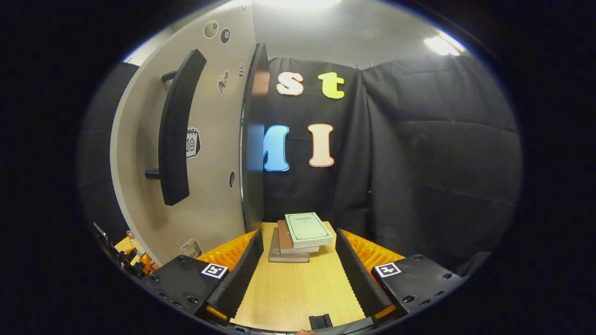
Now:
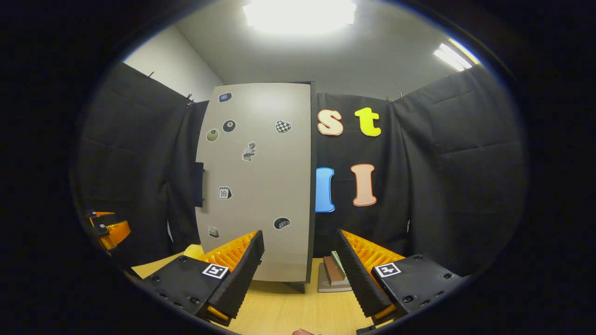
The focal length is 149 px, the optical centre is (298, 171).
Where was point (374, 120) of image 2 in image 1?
[338, 84]
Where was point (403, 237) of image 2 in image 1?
[364, 206]
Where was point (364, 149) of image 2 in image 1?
[324, 109]
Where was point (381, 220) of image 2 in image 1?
[339, 185]
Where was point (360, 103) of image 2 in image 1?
[326, 68]
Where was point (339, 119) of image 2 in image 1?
[300, 81]
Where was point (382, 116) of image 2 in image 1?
[348, 81]
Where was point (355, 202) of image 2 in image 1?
[312, 162]
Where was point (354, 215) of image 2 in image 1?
[310, 176]
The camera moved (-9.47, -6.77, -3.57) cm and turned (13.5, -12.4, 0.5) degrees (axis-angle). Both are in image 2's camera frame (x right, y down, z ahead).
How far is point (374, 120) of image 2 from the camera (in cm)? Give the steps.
Match in image 1: (338, 84)
Lens distortion: too large to triangulate
Depth ≈ 95.7 cm
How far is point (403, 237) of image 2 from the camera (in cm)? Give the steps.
Match in image 1: (364, 206)
Lens distortion: too large to triangulate
Depth ≈ 68.6 cm
